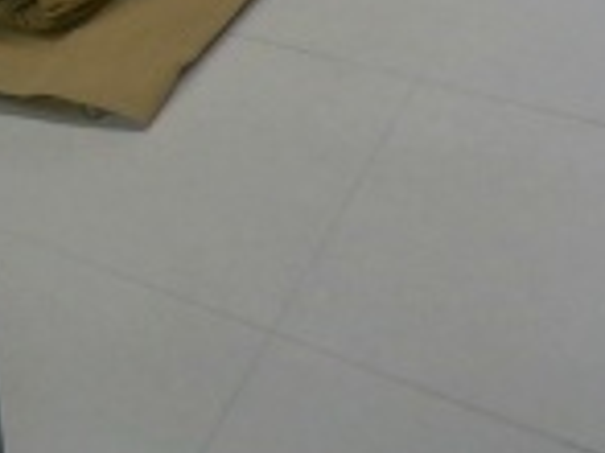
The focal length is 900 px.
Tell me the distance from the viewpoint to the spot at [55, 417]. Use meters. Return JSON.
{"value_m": 0.224}
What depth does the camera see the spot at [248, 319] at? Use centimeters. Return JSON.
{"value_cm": 23.0}
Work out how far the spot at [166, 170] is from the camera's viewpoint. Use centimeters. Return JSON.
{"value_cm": 26.5}
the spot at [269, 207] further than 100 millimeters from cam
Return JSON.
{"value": true}
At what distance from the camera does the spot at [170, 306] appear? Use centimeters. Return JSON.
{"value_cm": 23.7}
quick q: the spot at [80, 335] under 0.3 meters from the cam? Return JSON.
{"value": true}
